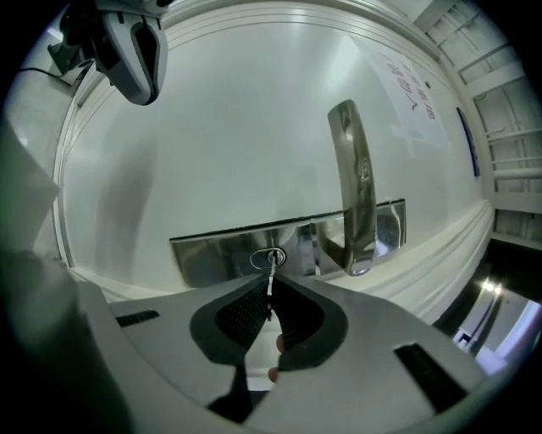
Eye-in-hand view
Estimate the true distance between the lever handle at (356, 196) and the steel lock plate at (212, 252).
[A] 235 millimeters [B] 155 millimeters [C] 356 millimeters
B
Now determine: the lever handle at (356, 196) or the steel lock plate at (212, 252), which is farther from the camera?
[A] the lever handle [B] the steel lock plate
B
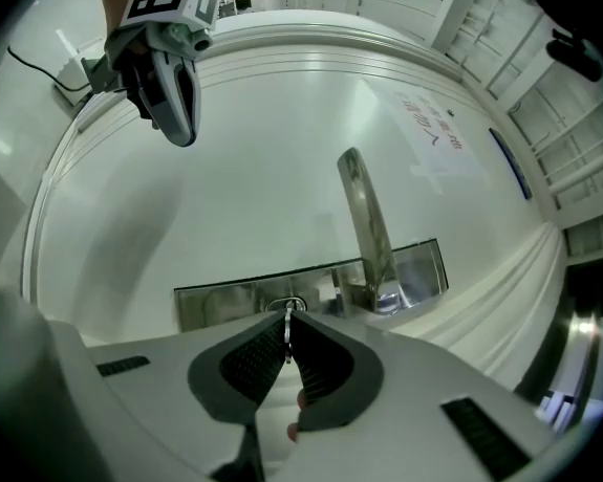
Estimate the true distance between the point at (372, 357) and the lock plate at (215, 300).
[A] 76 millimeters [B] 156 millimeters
B
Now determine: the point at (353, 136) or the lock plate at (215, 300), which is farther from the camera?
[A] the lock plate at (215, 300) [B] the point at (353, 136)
B
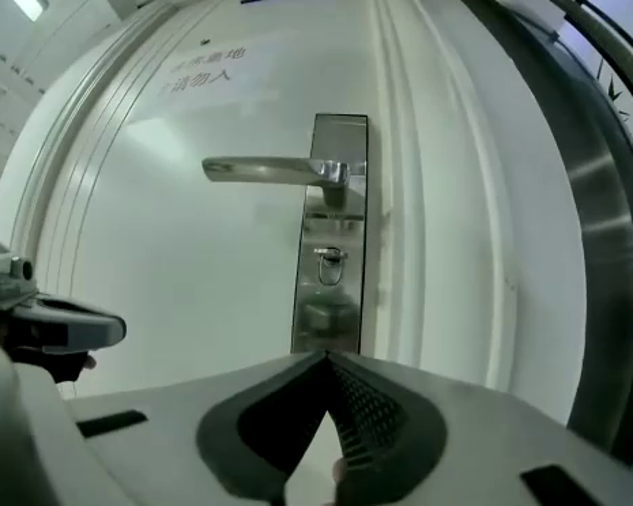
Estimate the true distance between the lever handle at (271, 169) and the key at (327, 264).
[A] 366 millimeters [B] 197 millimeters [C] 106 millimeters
C
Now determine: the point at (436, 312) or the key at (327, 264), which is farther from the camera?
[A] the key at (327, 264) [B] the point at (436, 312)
A
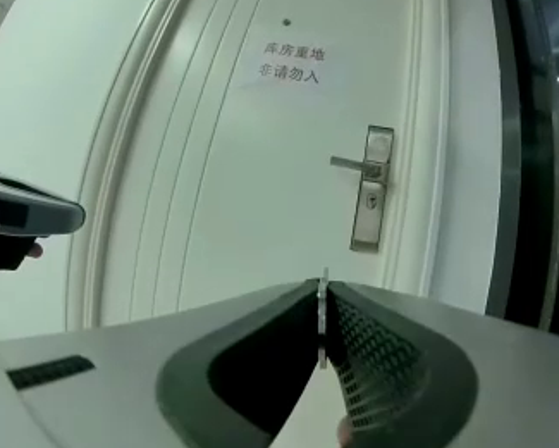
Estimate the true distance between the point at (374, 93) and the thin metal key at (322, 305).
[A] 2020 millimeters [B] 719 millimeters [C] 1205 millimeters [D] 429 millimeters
B
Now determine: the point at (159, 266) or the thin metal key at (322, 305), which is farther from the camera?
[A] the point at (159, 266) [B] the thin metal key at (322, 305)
A
